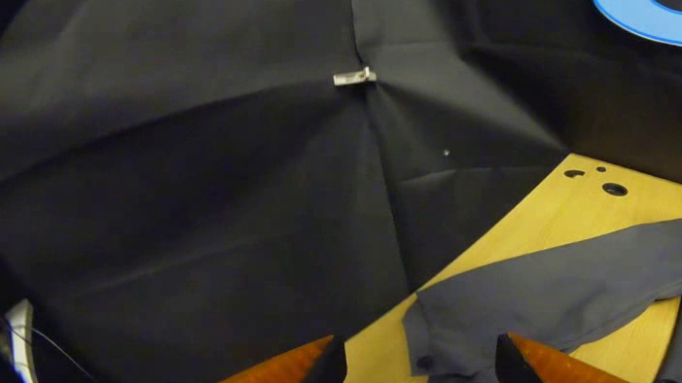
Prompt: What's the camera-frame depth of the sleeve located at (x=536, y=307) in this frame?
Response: 10.7in

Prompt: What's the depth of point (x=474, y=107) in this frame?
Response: 25.1in

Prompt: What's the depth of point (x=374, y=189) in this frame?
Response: 26.7in

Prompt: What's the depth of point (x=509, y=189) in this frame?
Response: 26.8in

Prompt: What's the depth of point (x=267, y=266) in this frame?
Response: 25.0in

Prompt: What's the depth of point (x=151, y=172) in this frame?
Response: 19.8in

